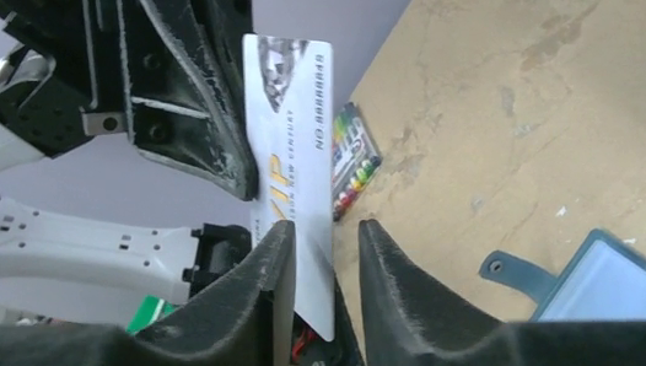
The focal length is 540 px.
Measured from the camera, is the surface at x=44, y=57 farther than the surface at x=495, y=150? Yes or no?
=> No
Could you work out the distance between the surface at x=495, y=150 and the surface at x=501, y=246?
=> About 8.6 cm
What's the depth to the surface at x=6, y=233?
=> About 47.8 cm
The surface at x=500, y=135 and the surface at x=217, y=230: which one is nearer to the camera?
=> The surface at x=500, y=135
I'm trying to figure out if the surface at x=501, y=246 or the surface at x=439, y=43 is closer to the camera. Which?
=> The surface at x=501, y=246
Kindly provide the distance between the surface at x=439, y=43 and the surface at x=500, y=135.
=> About 18.3 cm
